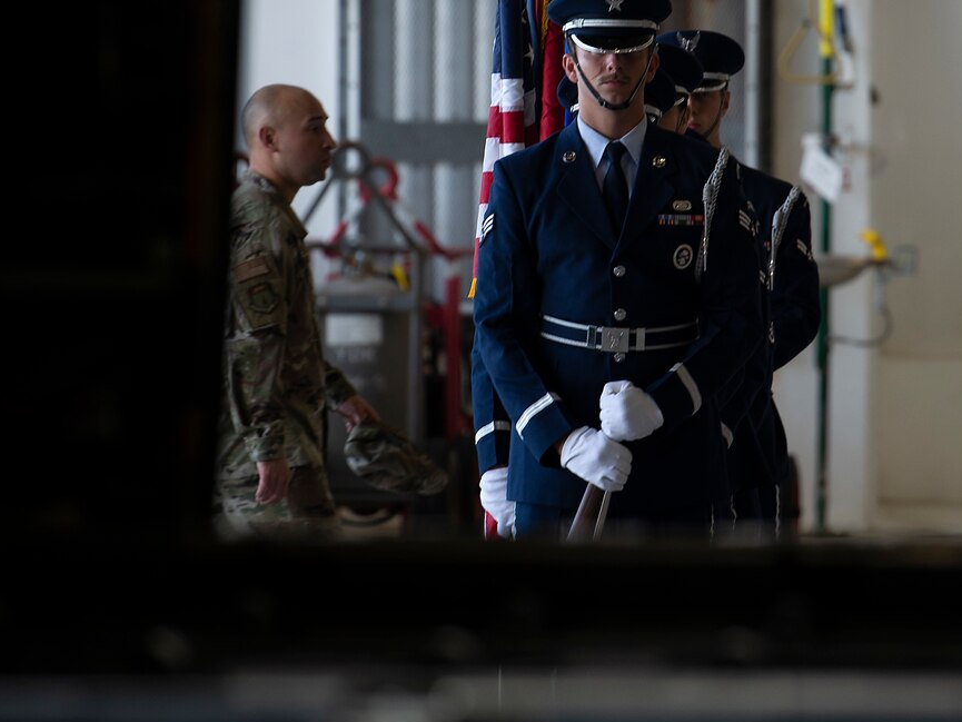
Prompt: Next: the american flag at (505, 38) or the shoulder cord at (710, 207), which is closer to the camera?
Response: The shoulder cord

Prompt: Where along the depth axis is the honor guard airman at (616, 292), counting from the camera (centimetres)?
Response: 404 centimetres

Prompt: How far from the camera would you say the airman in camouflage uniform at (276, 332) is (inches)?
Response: 178 inches

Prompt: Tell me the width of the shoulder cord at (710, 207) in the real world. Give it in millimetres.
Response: 17 millimetres

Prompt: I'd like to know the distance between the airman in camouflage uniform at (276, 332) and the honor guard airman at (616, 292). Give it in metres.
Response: 0.85 metres

